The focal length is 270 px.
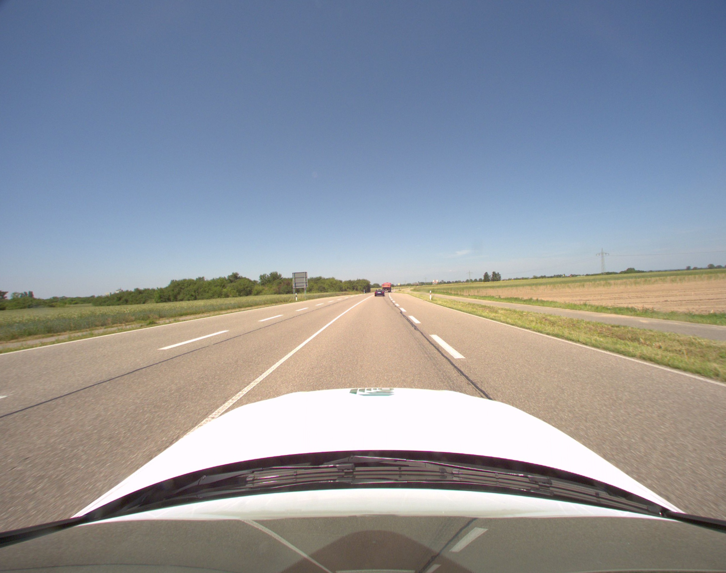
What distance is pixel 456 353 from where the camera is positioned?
20.5ft

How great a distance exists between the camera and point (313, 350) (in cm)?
670

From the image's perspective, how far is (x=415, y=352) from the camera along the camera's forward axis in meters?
6.33

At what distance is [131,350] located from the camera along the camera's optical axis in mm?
7078

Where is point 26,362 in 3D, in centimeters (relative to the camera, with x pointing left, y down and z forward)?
(758, 169, 603)

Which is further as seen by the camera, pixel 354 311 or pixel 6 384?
pixel 354 311

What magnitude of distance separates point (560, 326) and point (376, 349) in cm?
839

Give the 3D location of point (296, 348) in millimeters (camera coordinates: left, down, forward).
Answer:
(1845, 1604, 6978)

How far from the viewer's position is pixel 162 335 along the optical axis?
9460 mm

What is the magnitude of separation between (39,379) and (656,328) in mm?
15749

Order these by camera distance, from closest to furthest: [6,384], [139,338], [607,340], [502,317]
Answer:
[6,384] < [607,340] < [139,338] < [502,317]

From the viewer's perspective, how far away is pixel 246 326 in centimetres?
1145

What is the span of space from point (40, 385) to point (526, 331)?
11832 mm

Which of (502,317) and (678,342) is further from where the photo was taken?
(502,317)

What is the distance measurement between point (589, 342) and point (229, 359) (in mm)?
9000

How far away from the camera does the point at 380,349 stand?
6706 mm

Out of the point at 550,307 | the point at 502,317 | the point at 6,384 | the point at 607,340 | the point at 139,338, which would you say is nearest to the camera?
the point at 6,384

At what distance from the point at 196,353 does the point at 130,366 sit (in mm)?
1255

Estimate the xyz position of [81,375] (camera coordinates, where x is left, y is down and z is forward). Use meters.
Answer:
(5.21, 1.62, 4.94)

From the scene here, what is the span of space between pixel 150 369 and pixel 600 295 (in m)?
40.3

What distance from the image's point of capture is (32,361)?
6150mm

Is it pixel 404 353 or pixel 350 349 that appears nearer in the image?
pixel 404 353

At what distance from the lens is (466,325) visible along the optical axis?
1074 centimetres
